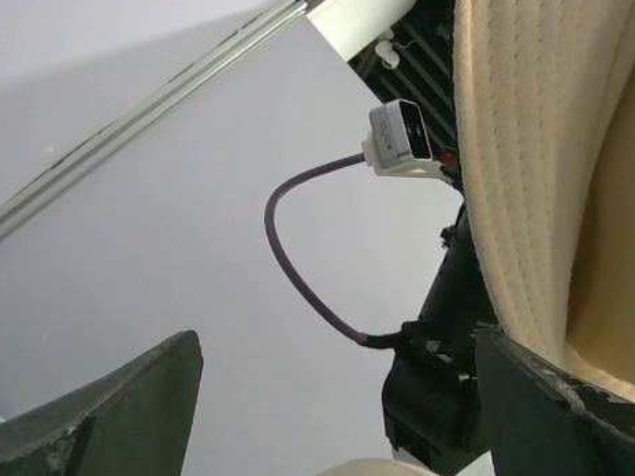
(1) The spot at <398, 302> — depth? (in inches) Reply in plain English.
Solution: Along the camera's viewing axis, the spot at <398, 302> is 35.7 in out.
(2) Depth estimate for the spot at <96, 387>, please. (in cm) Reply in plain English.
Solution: The z-distance from the camera to the spot at <96, 387> is 10.3 cm.
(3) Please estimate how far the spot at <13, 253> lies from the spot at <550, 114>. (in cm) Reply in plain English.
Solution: The real-world distance between the spot at <13, 253> and the spot at <550, 114> is approximately 81.1 cm.
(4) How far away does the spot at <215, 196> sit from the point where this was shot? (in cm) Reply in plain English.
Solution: The spot at <215, 196> is at a depth of 86.9 cm.
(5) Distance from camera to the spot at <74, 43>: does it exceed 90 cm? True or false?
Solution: false
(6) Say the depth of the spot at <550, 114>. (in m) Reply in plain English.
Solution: The estimated depth of the spot at <550, 114> from the camera is 0.183 m.
